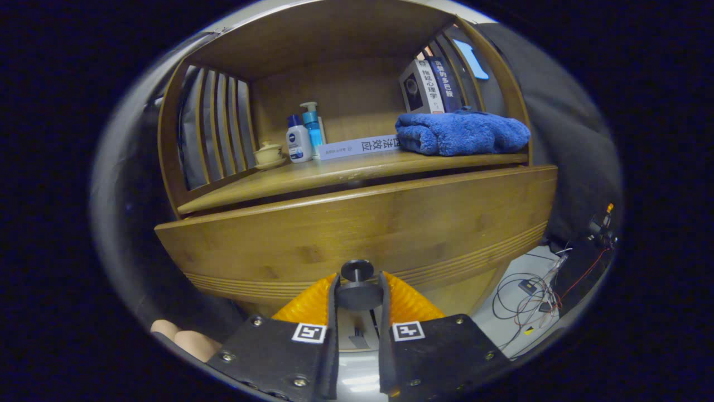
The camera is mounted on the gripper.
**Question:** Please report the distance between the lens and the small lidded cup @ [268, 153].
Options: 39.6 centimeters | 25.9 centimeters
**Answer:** 39.6 centimeters

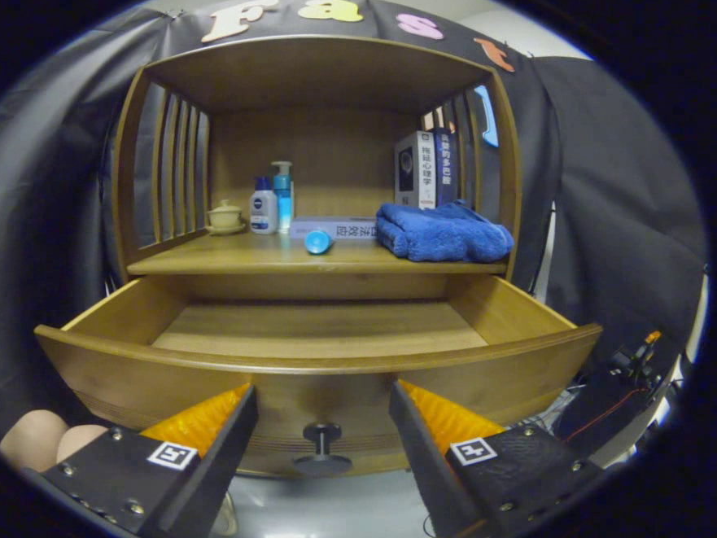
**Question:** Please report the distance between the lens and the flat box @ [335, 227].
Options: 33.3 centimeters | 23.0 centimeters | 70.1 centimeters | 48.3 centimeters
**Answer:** 48.3 centimeters

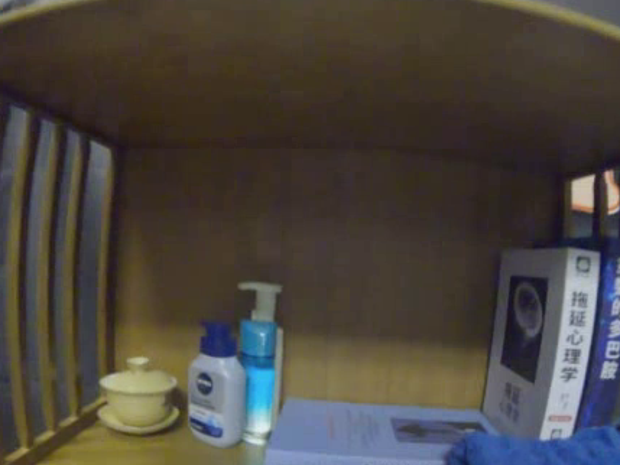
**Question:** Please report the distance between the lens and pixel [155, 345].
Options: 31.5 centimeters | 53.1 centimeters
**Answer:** 53.1 centimeters

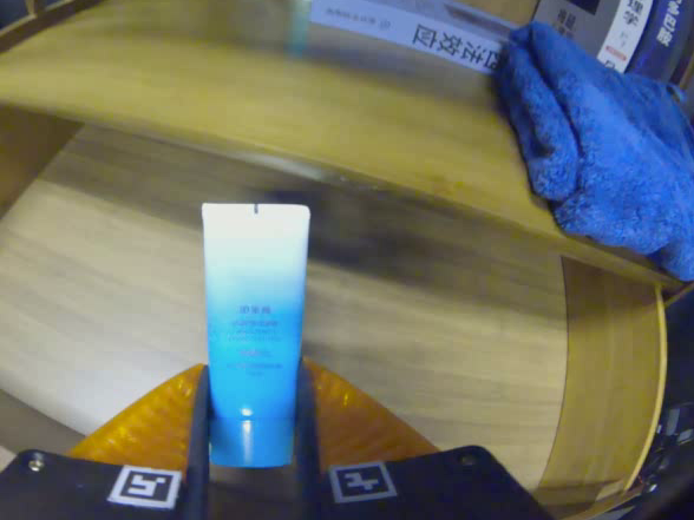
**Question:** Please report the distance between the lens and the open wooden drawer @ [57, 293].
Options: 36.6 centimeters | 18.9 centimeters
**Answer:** 18.9 centimeters

